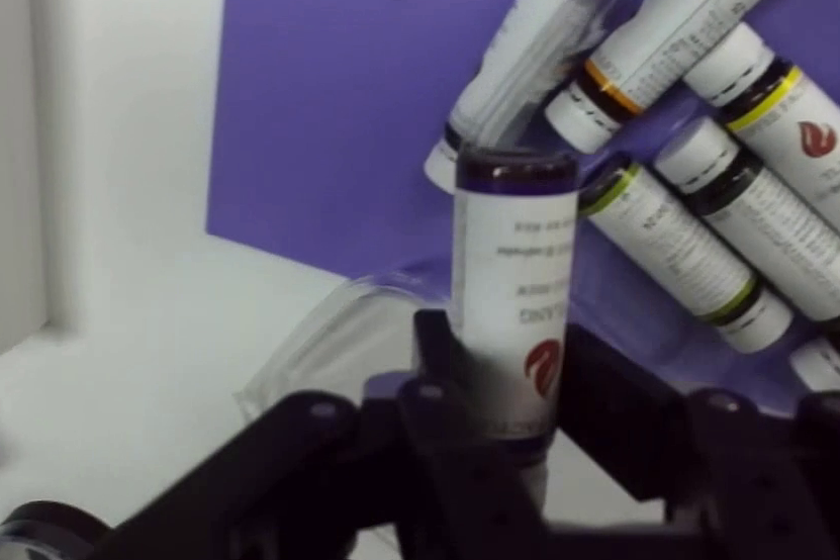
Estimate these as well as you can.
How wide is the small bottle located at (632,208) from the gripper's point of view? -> 24 mm.
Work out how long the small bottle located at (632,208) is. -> 89 mm.
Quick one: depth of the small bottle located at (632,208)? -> 242 mm.
